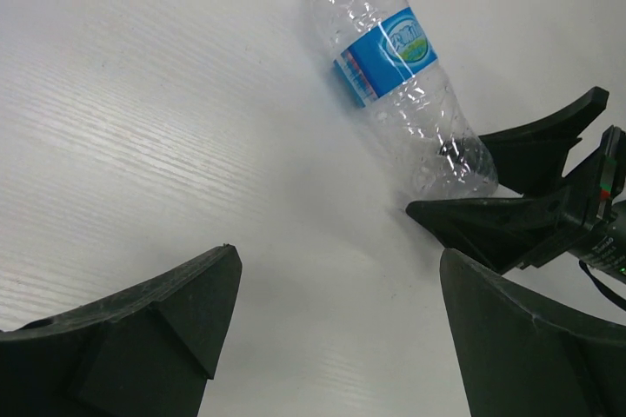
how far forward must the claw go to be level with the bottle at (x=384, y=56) 6.1 in
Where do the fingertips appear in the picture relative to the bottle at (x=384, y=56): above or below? below
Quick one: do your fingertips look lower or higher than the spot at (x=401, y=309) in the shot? higher
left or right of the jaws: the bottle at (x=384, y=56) right
